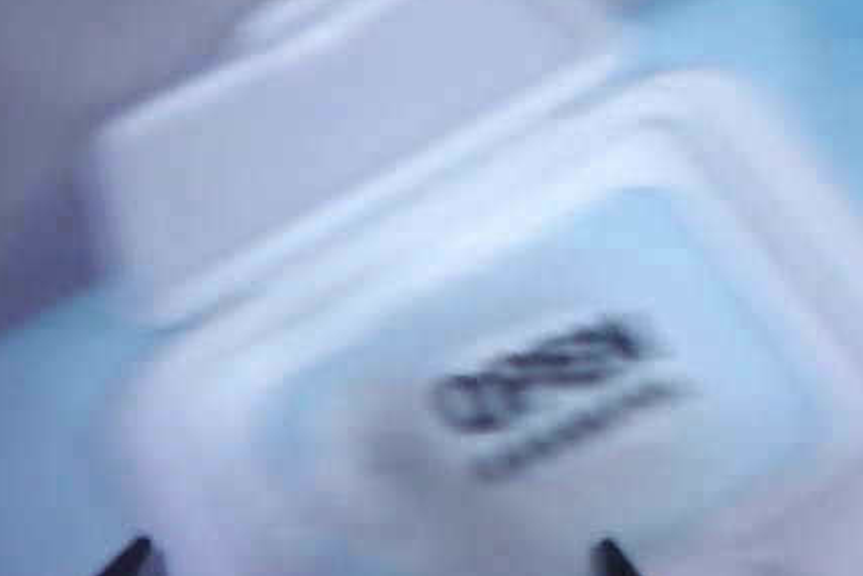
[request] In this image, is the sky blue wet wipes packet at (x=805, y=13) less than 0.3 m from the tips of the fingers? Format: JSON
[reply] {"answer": true}
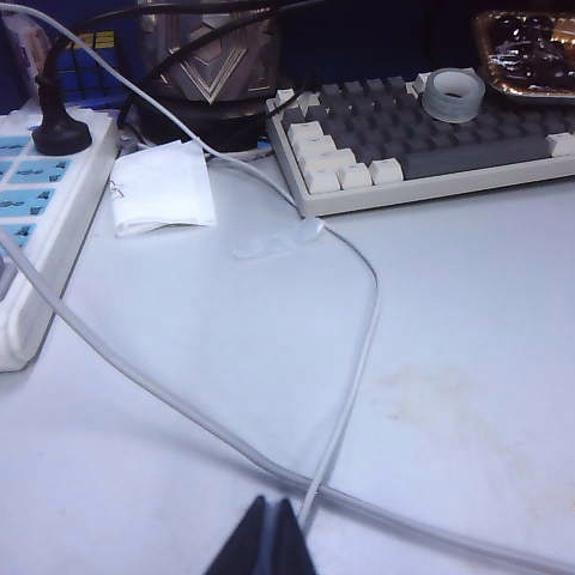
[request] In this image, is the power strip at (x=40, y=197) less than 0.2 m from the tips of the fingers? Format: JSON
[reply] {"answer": false}
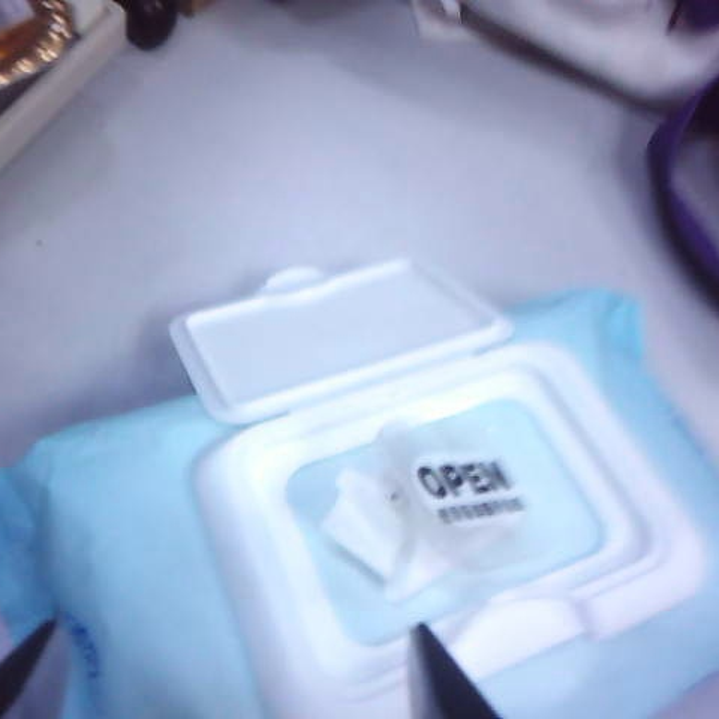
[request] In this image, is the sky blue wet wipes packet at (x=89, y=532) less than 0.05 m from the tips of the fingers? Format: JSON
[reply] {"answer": false}
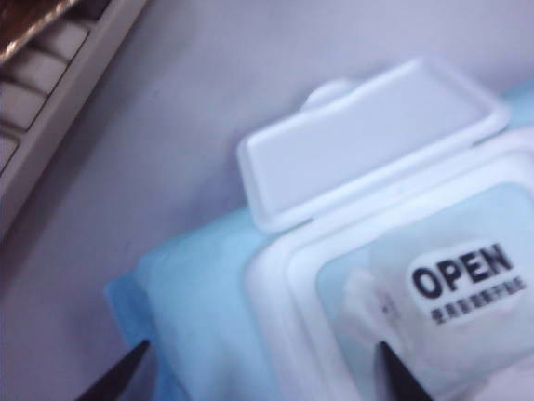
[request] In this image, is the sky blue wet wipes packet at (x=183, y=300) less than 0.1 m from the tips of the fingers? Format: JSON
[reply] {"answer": true}
